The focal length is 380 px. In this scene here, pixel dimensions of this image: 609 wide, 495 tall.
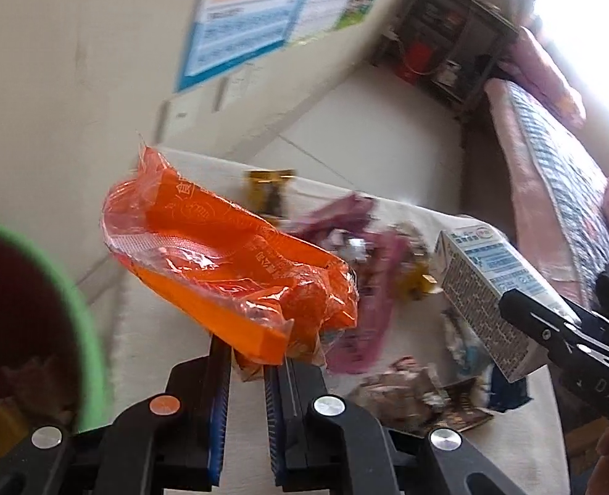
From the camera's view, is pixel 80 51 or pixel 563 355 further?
pixel 80 51

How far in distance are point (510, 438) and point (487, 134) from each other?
5.553 ft

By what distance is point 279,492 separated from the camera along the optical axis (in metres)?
0.230

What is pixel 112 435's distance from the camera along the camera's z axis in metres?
0.061

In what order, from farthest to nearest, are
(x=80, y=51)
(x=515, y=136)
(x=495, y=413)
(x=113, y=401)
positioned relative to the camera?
(x=515, y=136) > (x=495, y=413) > (x=80, y=51) > (x=113, y=401)

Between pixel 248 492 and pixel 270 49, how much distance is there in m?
0.803

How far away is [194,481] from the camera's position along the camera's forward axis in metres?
0.062

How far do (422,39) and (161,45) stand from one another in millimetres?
2122

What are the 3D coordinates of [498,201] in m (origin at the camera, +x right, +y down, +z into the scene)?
(0.656, -0.148, 1.154)

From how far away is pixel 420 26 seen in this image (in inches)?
78.69

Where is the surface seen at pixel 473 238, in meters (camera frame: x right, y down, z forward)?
(0.120, -0.006, 0.251)

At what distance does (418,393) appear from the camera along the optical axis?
0.266 m

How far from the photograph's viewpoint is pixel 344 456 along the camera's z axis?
6.3 centimetres

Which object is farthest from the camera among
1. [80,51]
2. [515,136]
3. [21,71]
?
[515,136]

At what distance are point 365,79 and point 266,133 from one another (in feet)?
3.446

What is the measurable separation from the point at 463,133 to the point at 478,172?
2.223 ft

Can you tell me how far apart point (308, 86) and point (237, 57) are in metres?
0.655

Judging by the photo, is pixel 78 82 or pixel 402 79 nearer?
pixel 78 82

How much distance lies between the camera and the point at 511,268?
0.225 meters

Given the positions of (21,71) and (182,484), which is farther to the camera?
(21,71)

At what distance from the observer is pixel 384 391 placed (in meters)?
0.262

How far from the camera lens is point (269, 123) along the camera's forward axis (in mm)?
1112

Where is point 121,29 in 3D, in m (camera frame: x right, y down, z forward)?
(-0.192, -0.242, 0.332)
